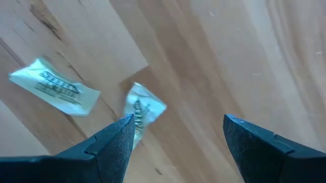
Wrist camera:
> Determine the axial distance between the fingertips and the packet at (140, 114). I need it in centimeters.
The packet at (140, 114) is 3.4 centimeters ahead.
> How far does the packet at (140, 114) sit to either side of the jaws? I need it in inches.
1.3 inches to the left, more or less.
